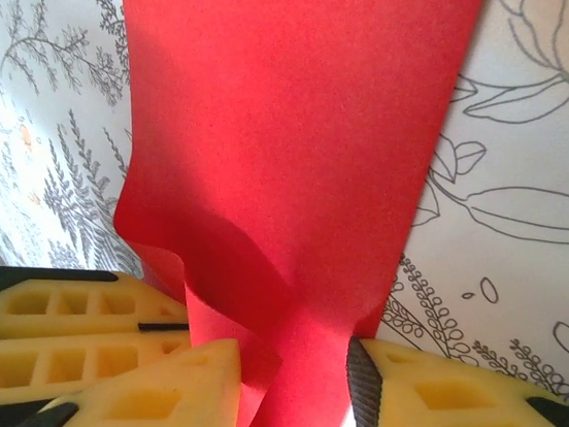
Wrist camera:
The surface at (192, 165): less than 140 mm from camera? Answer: yes
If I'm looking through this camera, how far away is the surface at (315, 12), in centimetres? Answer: 7.1 cm
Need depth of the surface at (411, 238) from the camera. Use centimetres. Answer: 7.3 cm
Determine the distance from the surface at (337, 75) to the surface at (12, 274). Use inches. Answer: 4.5 in
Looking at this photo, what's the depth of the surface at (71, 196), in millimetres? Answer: 194 mm
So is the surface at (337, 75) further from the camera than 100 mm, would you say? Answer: no
